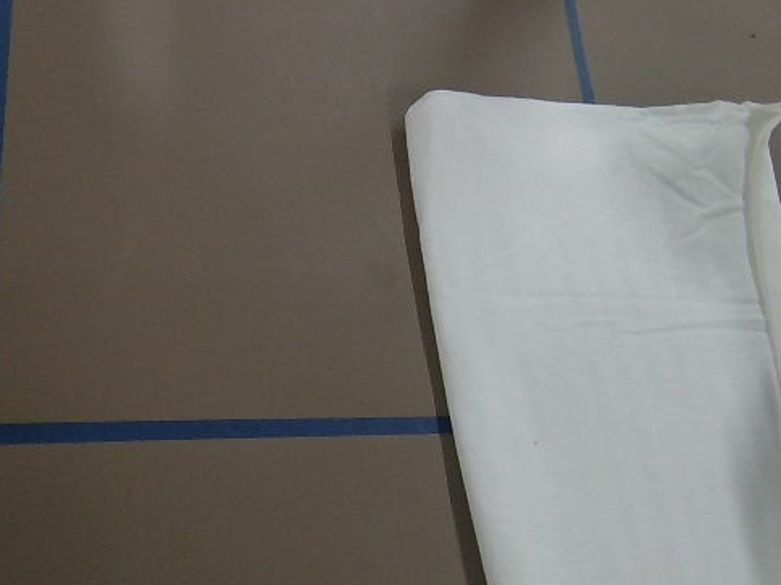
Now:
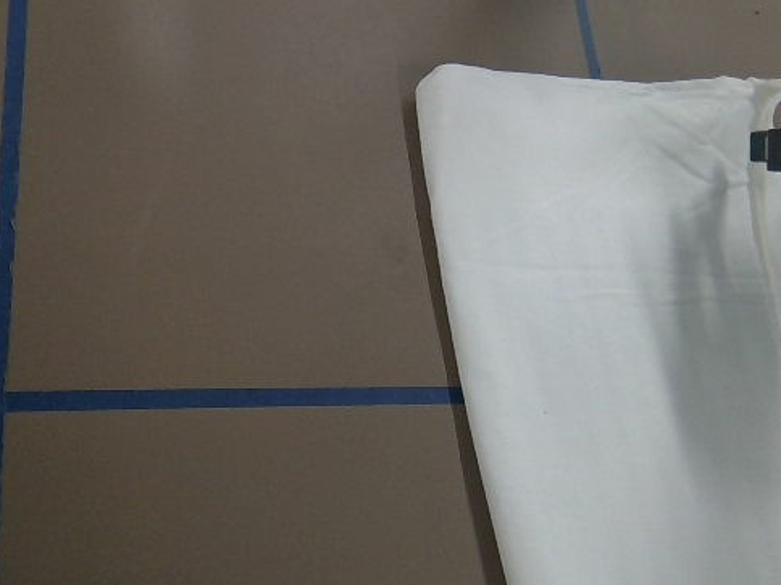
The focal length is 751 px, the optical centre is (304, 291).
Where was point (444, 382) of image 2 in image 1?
[432, 412]
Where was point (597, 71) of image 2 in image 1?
[591, 96]
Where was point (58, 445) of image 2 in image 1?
[36, 478]
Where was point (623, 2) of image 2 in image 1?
[617, 25]
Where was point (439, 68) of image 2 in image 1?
[429, 94]
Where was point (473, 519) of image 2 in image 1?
[461, 554]
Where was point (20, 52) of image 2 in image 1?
[4, 78]
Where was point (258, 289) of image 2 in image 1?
[243, 317]
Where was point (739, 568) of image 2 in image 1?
out of view
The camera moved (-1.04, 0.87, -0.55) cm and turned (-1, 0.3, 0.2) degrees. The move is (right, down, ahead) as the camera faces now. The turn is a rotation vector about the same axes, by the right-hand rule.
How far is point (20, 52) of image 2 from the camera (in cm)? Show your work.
In image 1: (4, 78)
Lens distortion: small
Corrected for the turn = (4, 78) rotated by (1, -0.3, -0.2) degrees = (-3, 64)
Shift in x = -3 - 20 = -23 px
Pixels from centre = -3 - 304 = -307 px
Depth = (focal length * move right - pixels from centre * move ahead) / shift = (751 * (-1.04) - (-307) * (-0.55)) / (-23) = (-781.04 - 168.85) / (-23) = -949.89 / (-23) = 41.3 cm
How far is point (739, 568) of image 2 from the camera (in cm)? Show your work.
In image 1: out of view, so can't triangulate
Depth: about 45.2 cm
